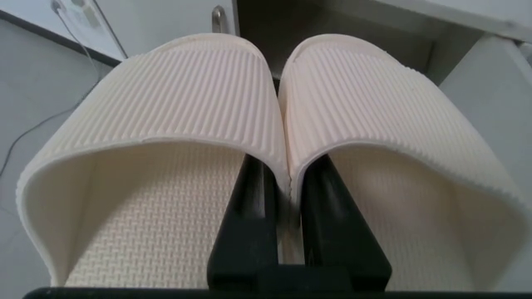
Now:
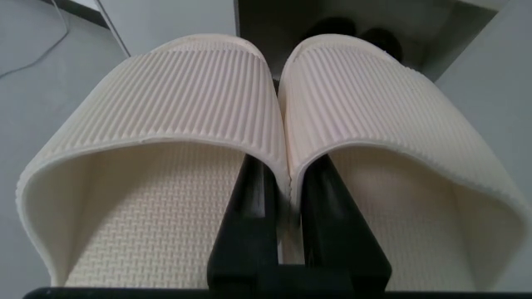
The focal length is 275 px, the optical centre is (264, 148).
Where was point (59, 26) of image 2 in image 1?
[92, 74]
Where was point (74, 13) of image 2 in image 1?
[104, 63]
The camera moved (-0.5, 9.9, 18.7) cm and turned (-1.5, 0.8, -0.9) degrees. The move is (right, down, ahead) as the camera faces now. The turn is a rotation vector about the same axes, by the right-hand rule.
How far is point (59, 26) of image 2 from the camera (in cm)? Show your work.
Match in image 1: (92, 74)
Lens distortion: small
Without the rotation = (92, 74) rotated by (1.5, -0.8, 0.9) degrees = (87, 63)
Parallax in y = 63 − 26 = 37 px
Pixels from centre = 63 − 148 = -85 px
Depth = (focal length × move down − pixels from centre × move ahead) ÷ parallax = (275 × 9.9 − (-85) × 18.7) ÷ 37 = (2722.5 − (-1589.5)) ÷ 37 = 4312 ÷ 37 = 116.5 cm
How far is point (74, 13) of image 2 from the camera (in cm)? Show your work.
Match in image 1: (104, 63)
Lens distortion: small
Without the rotation = (104, 63) rotated by (1.5, -0.8, 0.9) degrees = (99, 52)
Parallax in y = 52 − 13 = 39 px
Pixels from centre = 52 − 148 = -96 px
Depth = (focal length × move down − pixels from centre × move ahead) ÷ parallax = (275 × 9.9 − (-96) × 18.7) ÷ 39 = (2722.5 − (-1795.2)) ÷ 39 = 4517.7 ÷ 39 = 115.8 cm
